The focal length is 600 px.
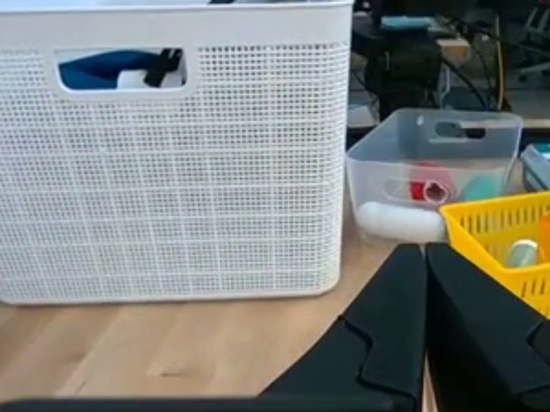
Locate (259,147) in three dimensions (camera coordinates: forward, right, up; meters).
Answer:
(0.404, -0.009, 0.039)

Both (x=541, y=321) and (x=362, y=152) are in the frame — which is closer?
(x=541, y=321)

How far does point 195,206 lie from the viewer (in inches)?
16.86

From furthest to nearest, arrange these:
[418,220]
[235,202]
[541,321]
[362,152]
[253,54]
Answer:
[362,152] → [418,220] → [235,202] → [253,54] → [541,321]

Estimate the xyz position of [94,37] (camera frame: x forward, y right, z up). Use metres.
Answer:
(0.381, -0.108, 0.103)

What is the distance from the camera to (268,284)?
0.454 m

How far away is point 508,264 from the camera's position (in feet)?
1.453

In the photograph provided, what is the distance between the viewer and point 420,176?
0.505 metres

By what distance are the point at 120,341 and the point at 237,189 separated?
0.430ft

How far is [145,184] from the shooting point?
0.424 metres

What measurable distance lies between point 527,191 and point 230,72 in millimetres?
379

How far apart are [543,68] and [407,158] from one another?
4.335m

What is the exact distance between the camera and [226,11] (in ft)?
1.199

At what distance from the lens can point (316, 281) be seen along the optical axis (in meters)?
0.453

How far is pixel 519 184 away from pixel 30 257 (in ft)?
1.564

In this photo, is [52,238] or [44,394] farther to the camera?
[52,238]

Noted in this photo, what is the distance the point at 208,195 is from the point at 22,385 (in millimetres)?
161

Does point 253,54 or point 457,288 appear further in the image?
point 253,54

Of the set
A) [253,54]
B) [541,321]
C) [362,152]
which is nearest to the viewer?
[541,321]

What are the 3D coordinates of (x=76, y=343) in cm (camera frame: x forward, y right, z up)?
(43.8, -13.2, -9.3)

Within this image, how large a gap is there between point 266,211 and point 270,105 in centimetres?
7.8

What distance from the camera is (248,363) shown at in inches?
15.57

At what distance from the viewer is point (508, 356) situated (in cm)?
6.3
